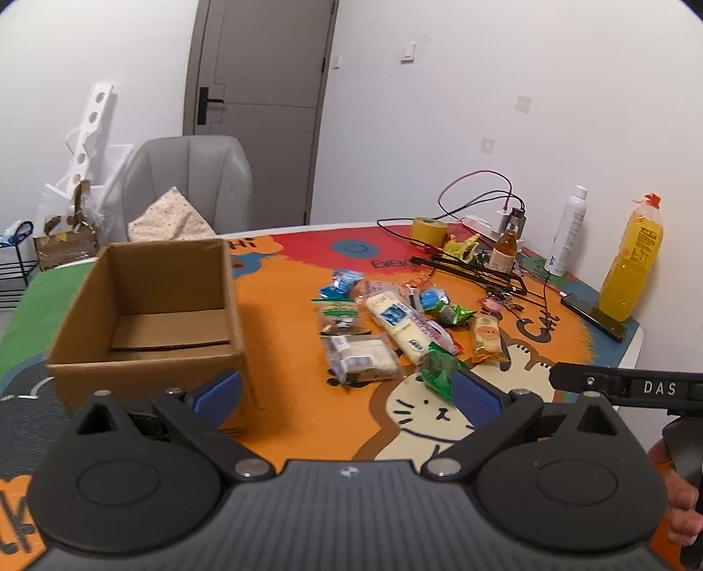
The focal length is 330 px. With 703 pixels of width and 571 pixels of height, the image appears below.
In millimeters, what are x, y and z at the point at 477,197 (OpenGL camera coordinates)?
(443, 330, -1027)

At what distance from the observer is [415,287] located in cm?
49.5

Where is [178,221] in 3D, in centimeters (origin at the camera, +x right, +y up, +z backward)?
(-57.4, 24.7, -98.3)

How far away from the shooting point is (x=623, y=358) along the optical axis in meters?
0.430

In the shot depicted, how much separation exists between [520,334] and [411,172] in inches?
40.83

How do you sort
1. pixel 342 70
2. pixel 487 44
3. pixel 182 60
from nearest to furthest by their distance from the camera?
pixel 487 44 < pixel 182 60 < pixel 342 70

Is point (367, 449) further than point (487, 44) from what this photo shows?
No

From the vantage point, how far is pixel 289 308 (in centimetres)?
43.9

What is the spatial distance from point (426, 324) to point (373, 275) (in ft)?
0.638

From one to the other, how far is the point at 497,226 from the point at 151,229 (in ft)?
3.489

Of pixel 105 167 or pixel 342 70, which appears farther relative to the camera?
pixel 342 70

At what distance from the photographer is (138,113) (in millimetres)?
1371

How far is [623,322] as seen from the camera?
0.549m

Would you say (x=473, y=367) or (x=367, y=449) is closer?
(x=367, y=449)

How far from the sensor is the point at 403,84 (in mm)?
1232

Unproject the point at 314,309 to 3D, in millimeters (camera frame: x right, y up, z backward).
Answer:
(-46, -21, -444)

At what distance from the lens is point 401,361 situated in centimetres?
37.6

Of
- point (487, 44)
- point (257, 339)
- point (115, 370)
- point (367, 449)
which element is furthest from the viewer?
point (487, 44)

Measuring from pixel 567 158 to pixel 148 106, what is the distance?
2008 mm

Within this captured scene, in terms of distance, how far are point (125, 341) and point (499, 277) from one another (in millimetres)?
654

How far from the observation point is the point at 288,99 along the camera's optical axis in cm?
178.7

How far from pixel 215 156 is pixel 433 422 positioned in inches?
43.33

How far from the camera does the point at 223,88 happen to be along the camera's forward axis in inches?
61.06
